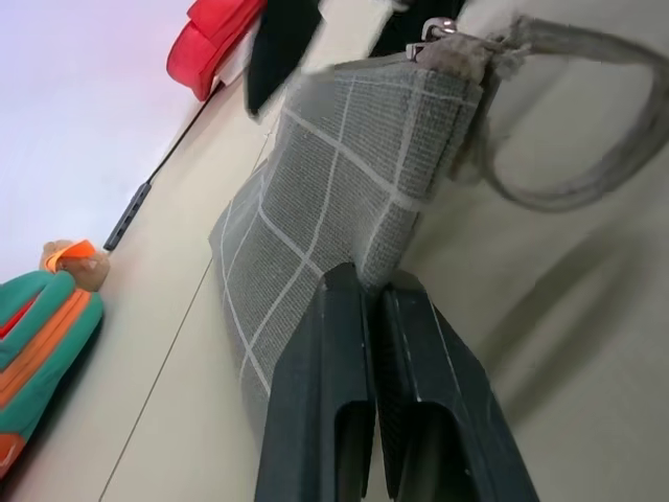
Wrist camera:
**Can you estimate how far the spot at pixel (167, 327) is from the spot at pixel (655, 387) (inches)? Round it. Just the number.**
11

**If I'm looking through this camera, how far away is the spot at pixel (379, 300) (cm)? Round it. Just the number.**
8

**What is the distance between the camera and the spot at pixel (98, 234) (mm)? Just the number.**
625

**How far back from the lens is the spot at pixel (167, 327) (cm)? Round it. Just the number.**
28

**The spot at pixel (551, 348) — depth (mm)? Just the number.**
97

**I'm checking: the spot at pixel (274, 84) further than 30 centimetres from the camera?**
nope

